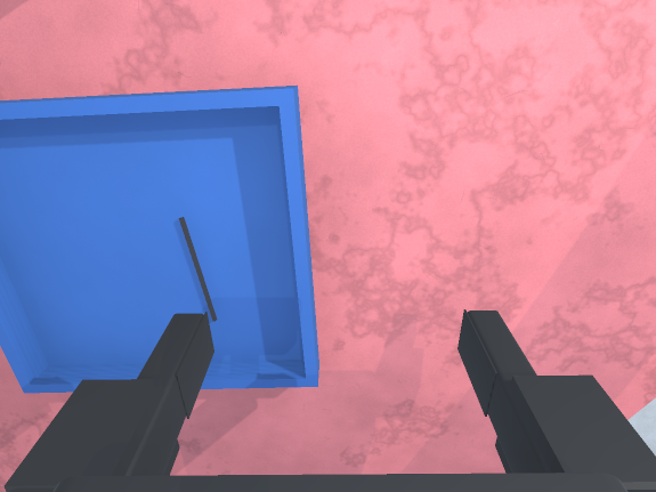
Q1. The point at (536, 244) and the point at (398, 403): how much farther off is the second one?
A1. 5.2 centimetres

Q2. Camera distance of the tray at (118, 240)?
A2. 21.6 centimetres

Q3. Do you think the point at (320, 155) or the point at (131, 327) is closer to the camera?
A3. the point at (320, 155)

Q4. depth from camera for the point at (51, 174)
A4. 20.1 centimetres

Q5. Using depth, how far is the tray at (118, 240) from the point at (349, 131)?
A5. 13.6 centimetres

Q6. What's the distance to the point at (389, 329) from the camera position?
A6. 24.0 centimetres

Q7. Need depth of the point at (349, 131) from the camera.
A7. 19.1 centimetres

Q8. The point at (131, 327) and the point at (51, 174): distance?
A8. 9.6 centimetres

